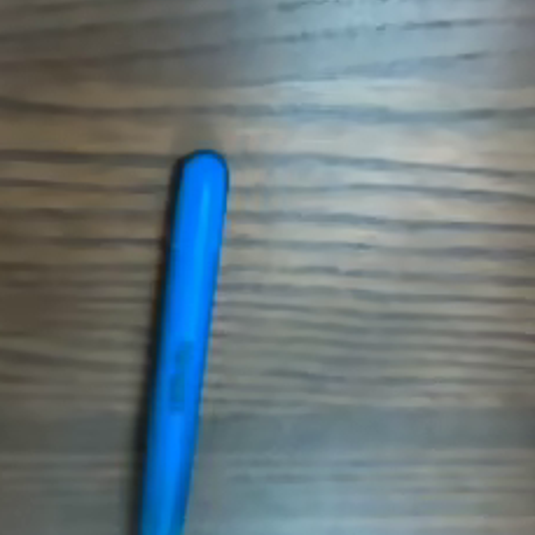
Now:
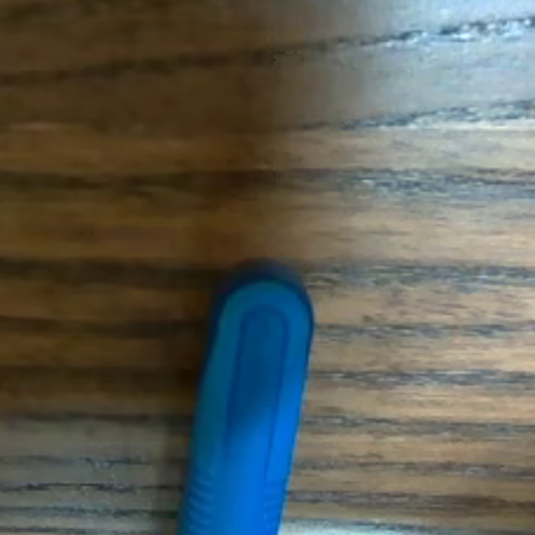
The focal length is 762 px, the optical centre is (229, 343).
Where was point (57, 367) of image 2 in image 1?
[99, 212]
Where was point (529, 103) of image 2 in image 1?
[331, 72]
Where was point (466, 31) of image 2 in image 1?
[302, 37]
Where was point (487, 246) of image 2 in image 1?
[317, 144]
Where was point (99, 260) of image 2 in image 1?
[122, 153]
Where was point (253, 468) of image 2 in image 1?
[201, 250]
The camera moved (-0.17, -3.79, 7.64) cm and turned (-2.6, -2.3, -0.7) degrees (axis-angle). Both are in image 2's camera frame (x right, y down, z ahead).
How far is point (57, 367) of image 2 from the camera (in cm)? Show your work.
Match in image 1: (99, 212)
Lens distortion: small
Corrected for the turn = (99, 212) rotated by (2.6, 2.3, 0.7) degrees = (131, 176)
Disparity in y = 176 - 367 = -191 px
Pixels from centre = 176 - 343 = -167 px
Depth = (focal length * move down - pixels from centre * move ahead) / disparity = (762 * (-3.79) - (-167) * 7.64) / (-191) = (-2887.98 - (-1275.88)) / (-191) = -1612.1 / (-191) = 8.4 cm
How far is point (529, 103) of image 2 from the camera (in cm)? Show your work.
Match in image 1: (331, 72)
Lens distortion: small
Corrected for the turn = (331, 72) rotated by (2.6, 2.3, 0.7) degrees = (368, 32)
Disparity in x = 368 - 529 = -161 px
Pixels from centre = 368 - 229 = 139 px
Depth = (focal length * move right - pixels from centre * move ahead) / disparity = (762 * (-0.17) - 139 * 7.64) / (-161) = (-129.54 - 1061.96) / (-161) = -1191.5 / (-161) = 7.4 cm
